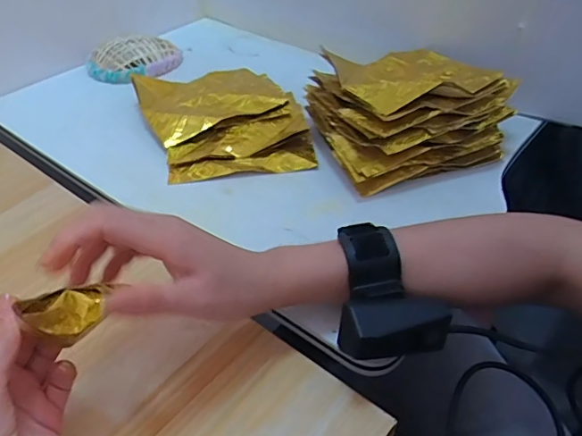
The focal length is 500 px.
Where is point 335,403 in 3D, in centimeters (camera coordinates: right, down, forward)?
(2.8, 11.6, 31.4)

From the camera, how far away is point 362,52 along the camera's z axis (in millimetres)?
700

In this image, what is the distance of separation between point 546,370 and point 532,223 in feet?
0.423

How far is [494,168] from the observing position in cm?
48.5

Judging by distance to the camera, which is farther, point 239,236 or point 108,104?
point 108,104

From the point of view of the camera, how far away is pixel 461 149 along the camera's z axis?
18.42 inches

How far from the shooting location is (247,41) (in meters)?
0.741

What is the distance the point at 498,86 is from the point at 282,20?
0.374m

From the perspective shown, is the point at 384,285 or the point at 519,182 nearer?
the point at 384,285

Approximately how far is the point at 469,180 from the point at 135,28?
608 mm

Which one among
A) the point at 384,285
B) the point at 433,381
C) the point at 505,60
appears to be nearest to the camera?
the point at 384,285

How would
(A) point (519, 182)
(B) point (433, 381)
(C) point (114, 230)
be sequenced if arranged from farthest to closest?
(A) point (519, 182), (B) point (433, 381), (C) point (114, 230)

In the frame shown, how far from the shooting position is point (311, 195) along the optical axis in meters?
0.465

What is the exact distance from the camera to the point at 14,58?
30.62 inches

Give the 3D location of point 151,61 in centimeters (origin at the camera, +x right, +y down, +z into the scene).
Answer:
(-18.8, -21.1, 67.3)

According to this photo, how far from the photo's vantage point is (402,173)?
0.457 metres

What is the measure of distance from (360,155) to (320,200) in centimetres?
5.5

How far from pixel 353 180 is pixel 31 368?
0.957 feet

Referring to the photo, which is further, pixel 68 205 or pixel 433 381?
pixel 68 205

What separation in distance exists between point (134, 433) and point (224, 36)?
2.016ft

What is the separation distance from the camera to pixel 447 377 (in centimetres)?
41.5

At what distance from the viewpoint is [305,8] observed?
0.680 m

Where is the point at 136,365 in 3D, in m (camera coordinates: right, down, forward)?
(-0.107, 0.102, 0.344)
